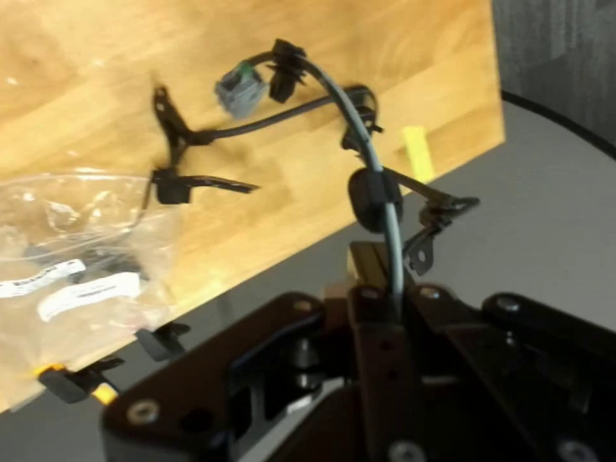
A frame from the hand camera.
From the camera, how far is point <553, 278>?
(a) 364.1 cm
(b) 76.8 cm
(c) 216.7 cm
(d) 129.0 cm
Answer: b
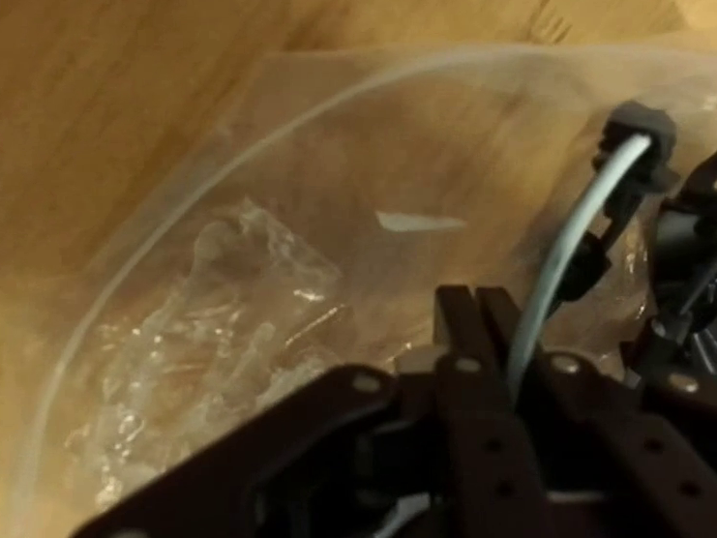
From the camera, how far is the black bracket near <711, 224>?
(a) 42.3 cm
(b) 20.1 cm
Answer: b
